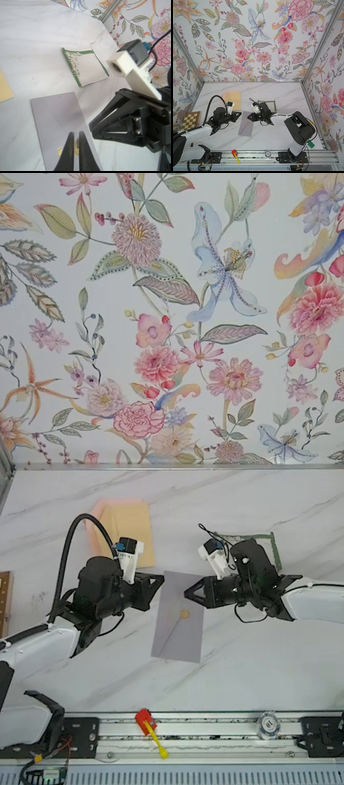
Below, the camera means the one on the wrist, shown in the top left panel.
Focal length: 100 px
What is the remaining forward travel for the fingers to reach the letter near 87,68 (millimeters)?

About 258 mm.

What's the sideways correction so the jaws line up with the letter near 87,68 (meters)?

It comes to 0.036 m right.

